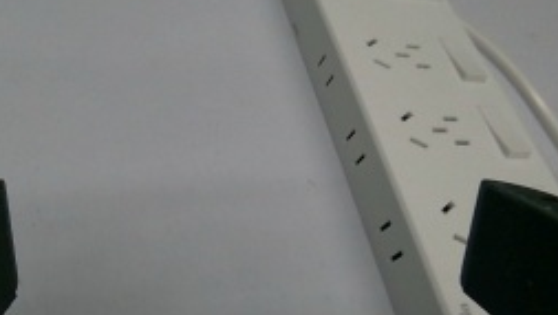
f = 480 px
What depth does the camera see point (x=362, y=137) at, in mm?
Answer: 209
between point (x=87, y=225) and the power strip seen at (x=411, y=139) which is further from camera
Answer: power strip seen at (x=411, y=139)
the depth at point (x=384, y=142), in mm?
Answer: 203
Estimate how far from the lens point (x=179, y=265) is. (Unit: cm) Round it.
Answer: 17
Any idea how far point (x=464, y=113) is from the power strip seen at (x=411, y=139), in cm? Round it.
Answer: 4
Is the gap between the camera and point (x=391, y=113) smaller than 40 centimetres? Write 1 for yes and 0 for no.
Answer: 1
